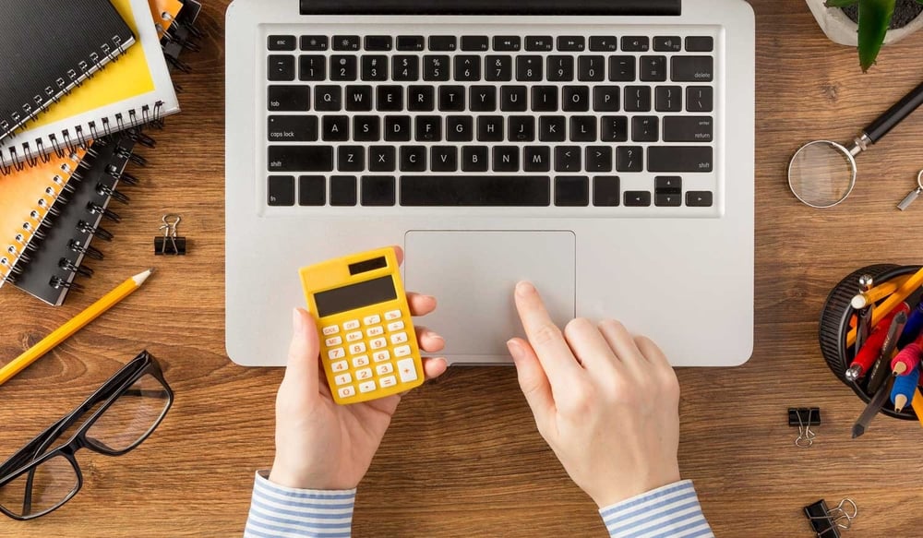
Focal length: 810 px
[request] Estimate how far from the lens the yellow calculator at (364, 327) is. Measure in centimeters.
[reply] Somewhere near 47.1 centimeters.
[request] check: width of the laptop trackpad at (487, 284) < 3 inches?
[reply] no
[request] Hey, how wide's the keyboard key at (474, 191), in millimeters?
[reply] 92 millimeters wide.
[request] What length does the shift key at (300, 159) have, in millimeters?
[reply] I make the shift key at (300, 159) about 39 millimeters.
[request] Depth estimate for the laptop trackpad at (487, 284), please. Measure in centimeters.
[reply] The camera is 50.1 centimeters from the laptop trackpad at (487, 284).
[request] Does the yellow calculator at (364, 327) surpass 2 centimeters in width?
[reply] yes
